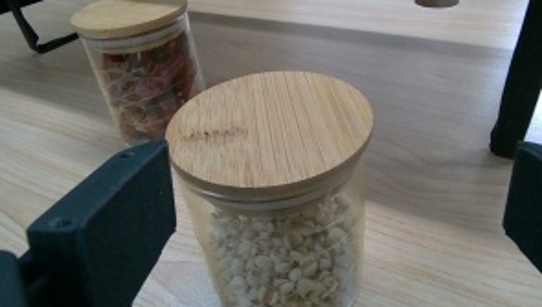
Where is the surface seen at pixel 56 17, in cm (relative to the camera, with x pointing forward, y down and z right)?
(54.2, -18.0, -28.2)

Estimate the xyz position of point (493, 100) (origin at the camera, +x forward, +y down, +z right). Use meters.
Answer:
(0.269, -0.038, 0.158)

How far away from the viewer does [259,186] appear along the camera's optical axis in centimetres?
10.6

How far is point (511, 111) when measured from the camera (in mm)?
200

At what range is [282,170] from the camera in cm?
11.0

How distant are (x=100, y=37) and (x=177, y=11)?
0.044 meters

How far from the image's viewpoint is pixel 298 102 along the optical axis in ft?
0.453

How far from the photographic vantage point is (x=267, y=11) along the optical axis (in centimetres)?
46.9

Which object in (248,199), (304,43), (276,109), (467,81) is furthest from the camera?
(304,43)

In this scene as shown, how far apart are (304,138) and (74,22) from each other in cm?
17.9

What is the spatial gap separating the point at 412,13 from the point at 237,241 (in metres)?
0.380

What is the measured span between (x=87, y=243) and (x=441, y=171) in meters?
0.200

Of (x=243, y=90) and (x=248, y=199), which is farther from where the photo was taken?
(x=243, y=90)

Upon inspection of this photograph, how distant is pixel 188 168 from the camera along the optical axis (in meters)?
0.116

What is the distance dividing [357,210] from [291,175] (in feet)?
0.130

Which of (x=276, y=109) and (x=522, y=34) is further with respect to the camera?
(x=522, y=34)

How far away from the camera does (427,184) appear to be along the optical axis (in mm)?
214

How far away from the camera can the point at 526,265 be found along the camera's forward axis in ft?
0.548

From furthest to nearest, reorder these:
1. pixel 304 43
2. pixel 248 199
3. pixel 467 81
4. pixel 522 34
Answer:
1. pixel 304 43
2. pixel 467 81
3. pixel 522 34
4. pixel 248 199

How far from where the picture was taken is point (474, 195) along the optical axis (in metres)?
0.203

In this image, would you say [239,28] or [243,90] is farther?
[239,28]

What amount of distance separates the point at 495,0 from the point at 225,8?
1.046 ft

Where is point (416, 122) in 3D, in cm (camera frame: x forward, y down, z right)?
(26.0, -2.1, 9.7)
